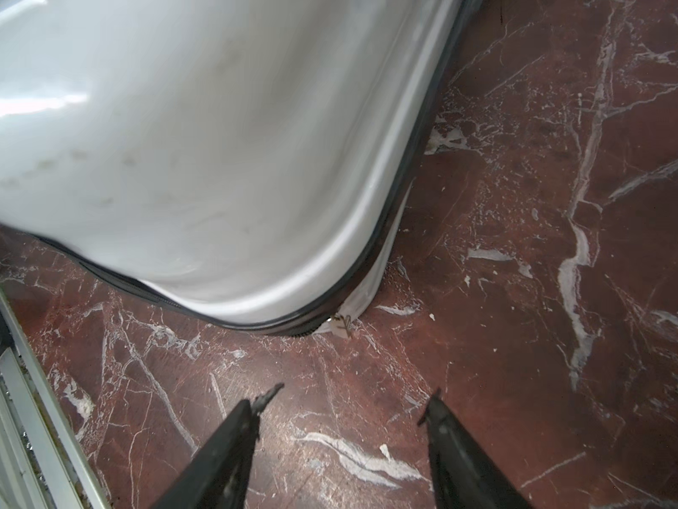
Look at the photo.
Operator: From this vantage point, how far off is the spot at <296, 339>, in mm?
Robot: About 264 millimetres
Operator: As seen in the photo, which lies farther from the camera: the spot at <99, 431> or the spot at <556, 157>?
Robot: The spot at <99, 431>
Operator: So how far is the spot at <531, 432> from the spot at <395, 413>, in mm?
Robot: About 92 millimetres
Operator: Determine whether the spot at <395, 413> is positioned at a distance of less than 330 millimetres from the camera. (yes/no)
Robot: Yes
